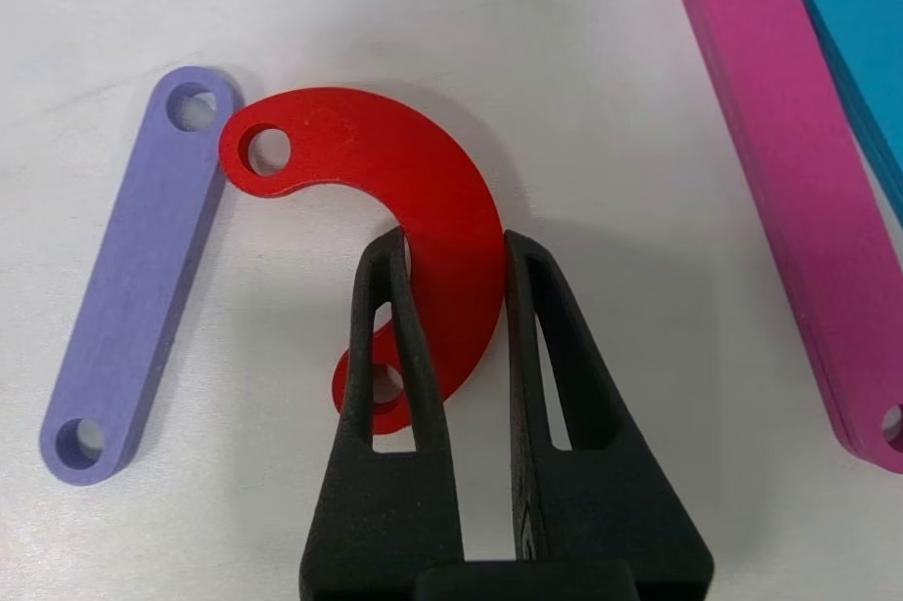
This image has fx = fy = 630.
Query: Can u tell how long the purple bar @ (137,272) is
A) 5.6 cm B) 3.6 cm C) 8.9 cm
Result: C
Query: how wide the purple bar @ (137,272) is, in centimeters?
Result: 2.0 cm
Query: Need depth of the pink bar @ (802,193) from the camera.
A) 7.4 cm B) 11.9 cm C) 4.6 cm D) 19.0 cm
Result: B
